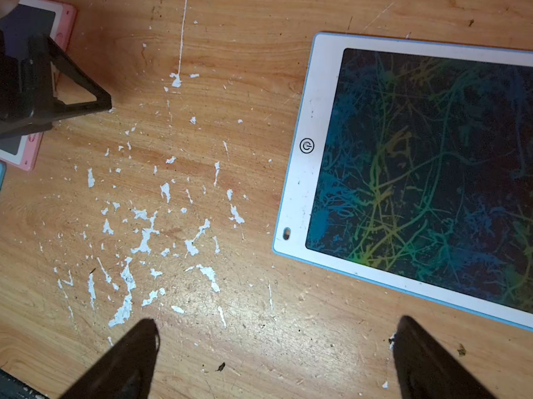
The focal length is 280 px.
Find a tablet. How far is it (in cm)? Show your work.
Position in the image: (480, 182)
Edges: (476, 313), (501, 49)
Size in pixels = √((501 − 476)² + (313 − 49)²) = 265 px
True size ≈ 18.9 cm
Depth = focal length × true size / size in pixels = 280 × 18.9 / 265 = 20.0 cm
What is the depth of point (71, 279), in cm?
30.6
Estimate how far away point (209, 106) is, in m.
0.276
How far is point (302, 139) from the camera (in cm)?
24.6
